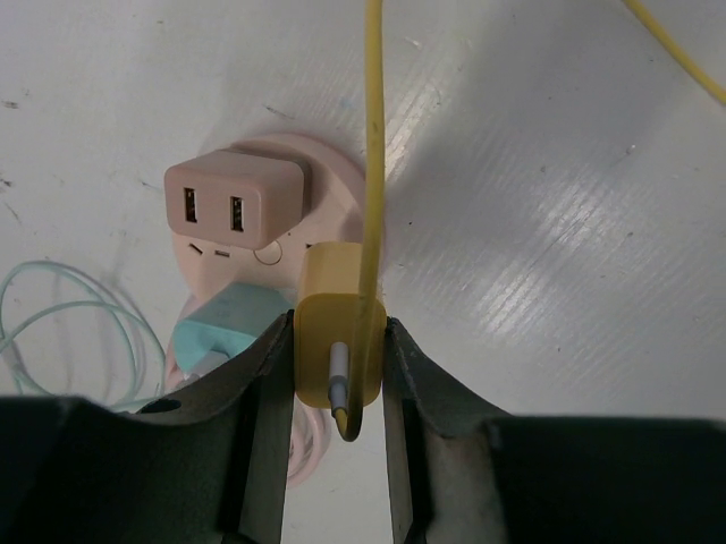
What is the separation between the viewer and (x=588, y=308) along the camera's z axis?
0.683 feet

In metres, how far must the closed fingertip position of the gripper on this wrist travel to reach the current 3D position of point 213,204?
0.064

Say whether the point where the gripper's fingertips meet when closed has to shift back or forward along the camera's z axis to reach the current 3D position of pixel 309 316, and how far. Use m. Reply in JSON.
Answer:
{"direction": "back", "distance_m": 0.022}

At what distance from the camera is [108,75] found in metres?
0.220

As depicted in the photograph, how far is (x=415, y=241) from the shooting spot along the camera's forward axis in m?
0.216

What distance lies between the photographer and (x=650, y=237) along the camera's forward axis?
0.191m

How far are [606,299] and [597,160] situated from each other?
0.065m

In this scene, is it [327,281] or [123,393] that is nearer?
[327,281]

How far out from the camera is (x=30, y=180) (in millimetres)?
253

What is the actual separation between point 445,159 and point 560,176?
0.164ft

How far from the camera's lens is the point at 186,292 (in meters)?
0.257

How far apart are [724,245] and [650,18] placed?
0.319 feet

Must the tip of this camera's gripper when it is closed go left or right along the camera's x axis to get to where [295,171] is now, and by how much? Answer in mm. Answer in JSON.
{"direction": "left", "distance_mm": 19}

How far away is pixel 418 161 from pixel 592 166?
0.074 meters

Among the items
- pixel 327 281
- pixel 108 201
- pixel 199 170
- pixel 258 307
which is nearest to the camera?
pixel 327 281

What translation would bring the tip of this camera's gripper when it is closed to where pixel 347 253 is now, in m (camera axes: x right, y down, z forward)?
(0.001, -0.025, 0.004)

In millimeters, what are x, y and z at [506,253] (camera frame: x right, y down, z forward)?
(68, -10, 208)

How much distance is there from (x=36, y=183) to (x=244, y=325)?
0.175 meters

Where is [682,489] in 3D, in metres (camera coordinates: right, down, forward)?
(0.025, 0.016, 0.034)

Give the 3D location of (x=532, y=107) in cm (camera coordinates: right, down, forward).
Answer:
(7.1, -7.0, 18.3)

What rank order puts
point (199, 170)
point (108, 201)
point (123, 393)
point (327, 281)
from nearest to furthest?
point (327, 281) < point (199, 170) < point (108, 201) < point (123, 393)

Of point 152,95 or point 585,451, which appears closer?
point 585,451

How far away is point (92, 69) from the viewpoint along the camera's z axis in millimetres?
220

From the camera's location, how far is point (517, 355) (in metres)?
0.225

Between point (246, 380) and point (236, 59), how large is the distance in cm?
16.9

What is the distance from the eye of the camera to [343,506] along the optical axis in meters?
0.063

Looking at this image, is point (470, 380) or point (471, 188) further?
point (470, 380)
